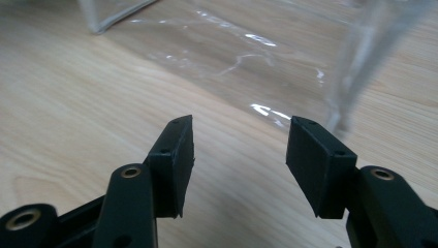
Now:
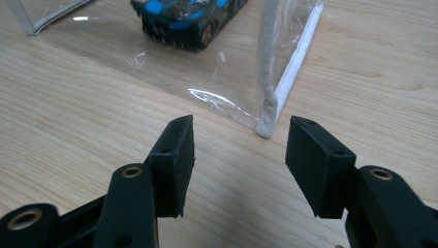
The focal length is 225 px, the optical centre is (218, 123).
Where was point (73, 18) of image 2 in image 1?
[132, 20]
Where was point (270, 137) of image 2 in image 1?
hidden
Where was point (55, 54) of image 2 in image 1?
[116, 54]
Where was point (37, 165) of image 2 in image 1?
[106, 165]
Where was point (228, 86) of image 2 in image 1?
[286, 103]
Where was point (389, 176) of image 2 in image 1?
on the gripper
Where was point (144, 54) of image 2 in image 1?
[201, 62]
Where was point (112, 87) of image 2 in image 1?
[172, 93]
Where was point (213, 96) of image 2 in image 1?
[271, 112]
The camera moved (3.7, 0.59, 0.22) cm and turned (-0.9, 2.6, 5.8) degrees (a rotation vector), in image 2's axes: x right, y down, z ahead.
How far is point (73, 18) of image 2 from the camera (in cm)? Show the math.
Match in image 1: (132, 20)
Lens distortion: small
Without the rotation = (132, 20) rotated by (0.9, -2.6, -5.8) degrees = (109, 24)
Parallax in x = 109 - 73 = 36 px
Pixels from centre = 109 - 218 = -109 px
Depth = (focal length × move right - pixels from centre × move ahead) / parallax = (225 × 3.7 - (-109) × 0.22) / 36 = (832.5 - (-23.98)) / 36 = 856.48 / 36 = 23.8 cm
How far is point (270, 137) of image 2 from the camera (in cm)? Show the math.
Match in image 1: hidden, so can't triangulate
Depth ≈ 15.6 cm
